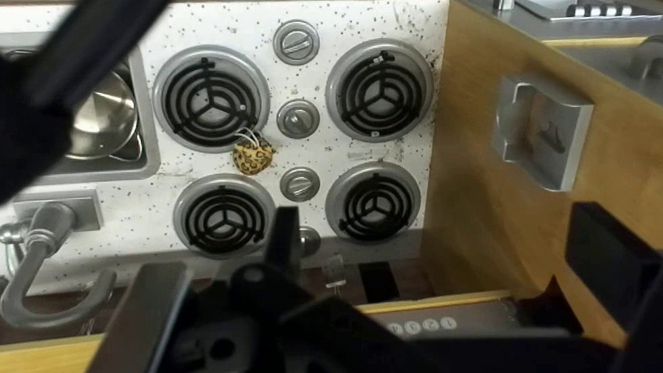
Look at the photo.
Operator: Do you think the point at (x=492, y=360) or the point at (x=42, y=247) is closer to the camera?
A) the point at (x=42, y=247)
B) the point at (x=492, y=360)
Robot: B
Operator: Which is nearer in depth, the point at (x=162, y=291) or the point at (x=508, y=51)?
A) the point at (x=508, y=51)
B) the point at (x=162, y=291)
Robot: B
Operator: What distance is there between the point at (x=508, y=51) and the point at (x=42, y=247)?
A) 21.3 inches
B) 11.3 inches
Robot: A
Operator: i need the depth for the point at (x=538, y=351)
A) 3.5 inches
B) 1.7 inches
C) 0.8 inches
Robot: A
